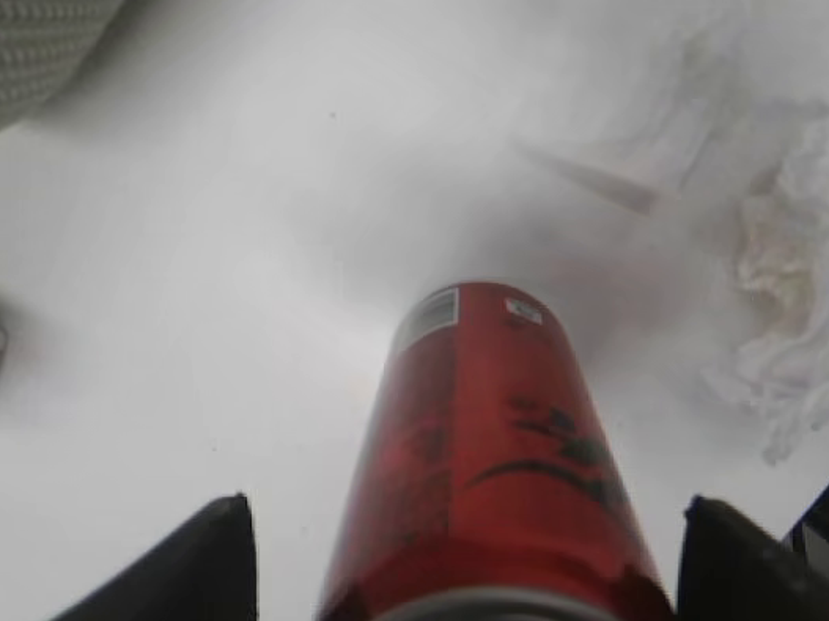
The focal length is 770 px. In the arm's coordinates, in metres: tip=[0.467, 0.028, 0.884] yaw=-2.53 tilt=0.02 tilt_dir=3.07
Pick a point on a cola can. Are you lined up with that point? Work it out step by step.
Cola can: pixel (488, 488)
Going straight down, the gripper lands at: (467, 563)
Error right in the picture ≈ 0.003 m
Error up in the picture ≈ 0.016 m
Picture right, in the arm's axes = (cos(yaw), sin(yaw)) = (cos(-2.53), sin(-2.53)) = (-0.819, -0.574)
Picture up, in the arm's axes = (-sin(yaw), cos(yaw)) = (0.574, -0.819)
Move = error right * picture right + error up * picture up = 0.003 * (-0.819, -0.574) + 0.016 * (0.574, -0.819) = (0.007, -0.015) m
Target = tip + move = (0.467, 0.028) + (0.007, -0.015) = (0.474, 0.013) m
Distance to move = sqrt(0.007^2 + (-0.015)^2) = 0.017 m
Lined up (within 0.02 m)? 0.017 < 0.02, so yes
